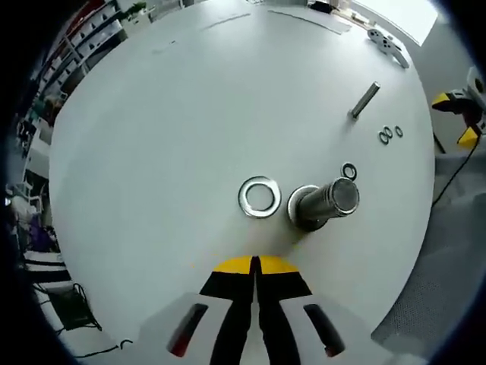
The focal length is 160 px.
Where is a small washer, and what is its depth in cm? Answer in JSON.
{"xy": [259, 180], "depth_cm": 13.9}
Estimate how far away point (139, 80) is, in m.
0.186
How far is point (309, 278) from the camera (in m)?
0.117
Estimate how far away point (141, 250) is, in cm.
12.2
